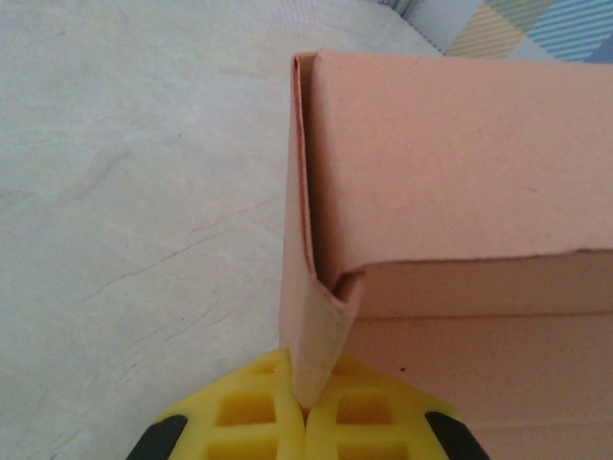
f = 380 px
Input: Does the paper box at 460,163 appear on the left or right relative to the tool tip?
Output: right
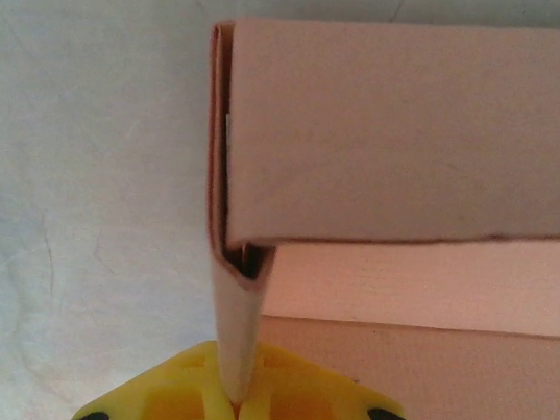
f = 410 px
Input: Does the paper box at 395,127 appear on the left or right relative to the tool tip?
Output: right
